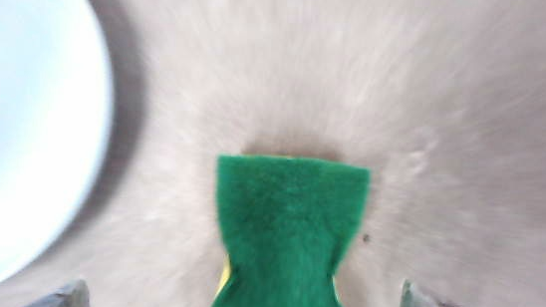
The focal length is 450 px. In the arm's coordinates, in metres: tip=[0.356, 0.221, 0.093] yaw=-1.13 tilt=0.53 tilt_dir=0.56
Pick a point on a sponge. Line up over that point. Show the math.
Sponge: at (291, 211)
Spot straight below the gripper: (257, 285)
Offset right in the image ≈ 0.015 m
Offset up in the image ≈ 0.031 m
Image right, in the arm's axes = (cos(yaw), sin(yaw)) = (cos(-1.13), sin(-1.13)) = (0.427, -0.904)
Image up, in the arm's axes = (-sin(yaw), cos(yaw)) = (0.904, 0.427)
Move = offset right × image right + offset up × image up = 0.015 × (0.427, -0.904) + 0.031 × (0.904, 0.427) = (0.034, 0.000) m
Target = tip + move = (0.356, 0.221) + (0.034, 0.000) = (0.390, 0.221) m
Distance to move = √(0.034² + 0.000²) = 0.034 m
Already lined up (within 0.02 m)? 0.034 ≥ 0.02, so no
